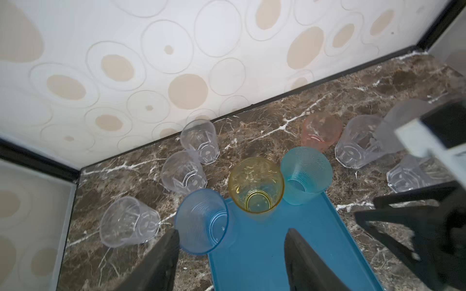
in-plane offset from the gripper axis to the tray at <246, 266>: Right: 32 mm and down: 247 mm.
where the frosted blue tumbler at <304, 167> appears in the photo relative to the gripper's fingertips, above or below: Above.
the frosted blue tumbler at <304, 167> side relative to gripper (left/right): Right.
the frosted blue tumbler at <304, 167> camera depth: 289 mm.
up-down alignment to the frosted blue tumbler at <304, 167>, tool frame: Down: 74 mm.
